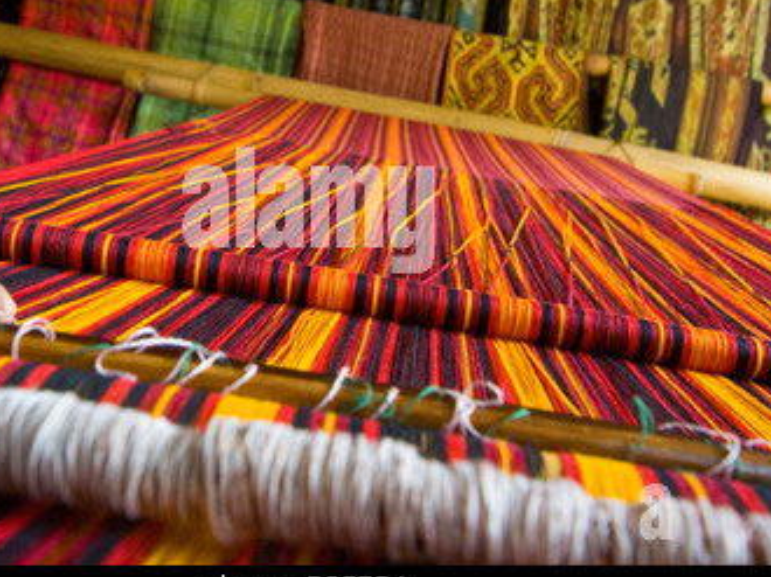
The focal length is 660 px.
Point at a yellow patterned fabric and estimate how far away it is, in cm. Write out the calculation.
Position in the image: (685, 110)
Opposite edges: (608, 94), (769, 129)
Size in pixels = sqrt((769 - 608)**2 + (129 - 94)**2) = 165 px
True size ~ 33.7 cm
Distance = focal length * true size / size in pixels = 660 * 33.7 / 165 = 134.8 cm
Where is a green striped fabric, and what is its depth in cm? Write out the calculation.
Position in the image: (218, 38)
Opposite edges: (141, 99), (295, 1)
Size in pixels = sqrt((295 - 141)**2 + (99 - 1)**2) = 183 px
True size ~ 38.8 cm
Distance = focal length * true size / size in pixels = 660 * 38.8 / 183 = 139.9 cm
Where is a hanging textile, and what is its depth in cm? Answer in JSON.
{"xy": [64, 94], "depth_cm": 138.9}
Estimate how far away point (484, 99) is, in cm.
136.9
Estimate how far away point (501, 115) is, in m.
1.368
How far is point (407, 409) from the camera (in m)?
0.427
